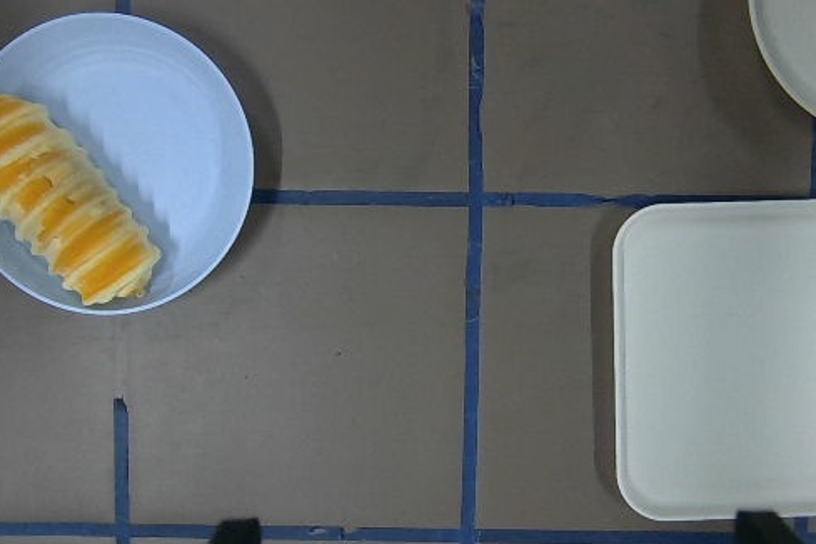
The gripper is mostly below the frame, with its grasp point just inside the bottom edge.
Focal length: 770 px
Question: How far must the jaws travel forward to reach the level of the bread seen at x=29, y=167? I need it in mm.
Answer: 342 mm

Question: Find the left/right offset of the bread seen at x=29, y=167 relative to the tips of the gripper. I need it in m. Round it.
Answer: Left by 0.27 m

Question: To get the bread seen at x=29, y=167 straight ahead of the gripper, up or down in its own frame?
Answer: Up

